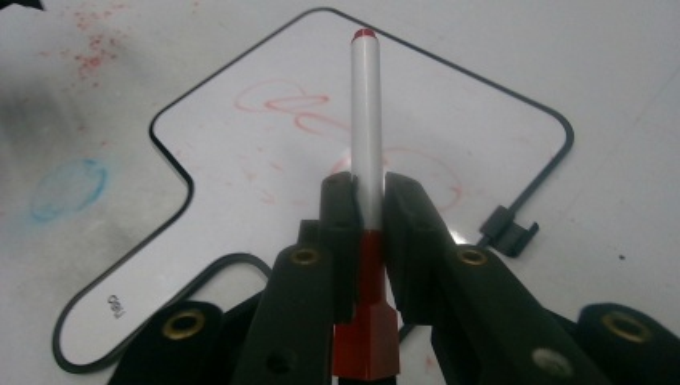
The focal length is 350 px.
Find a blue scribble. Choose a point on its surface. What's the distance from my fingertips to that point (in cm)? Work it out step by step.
Where the fingertips would meet: pixel (366, 219), depth ~ 11.2 cm
Blue scribble: pixel (71, 186), depth ~ 21.3 cm
Forward = object depth - fingertip depth = 21.3 - 11.2 = 10.1 cm
Right of the fingertips ~ -17.4 cm
Down from the fingertips ~ -1.2 cm
Straight-line distance = sqrt(forward**2 + right**2 + down**2) = sqrt(10.1**2 + (-17.4)**2 + (-1.2)**2) = 20.2 cm
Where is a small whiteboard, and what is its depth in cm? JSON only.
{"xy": [250, 135], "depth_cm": 20.5}
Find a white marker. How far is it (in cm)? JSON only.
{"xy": [366, 138], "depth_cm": 10.1}
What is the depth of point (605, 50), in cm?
20.0
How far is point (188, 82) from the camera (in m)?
0.25
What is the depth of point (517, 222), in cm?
15.4
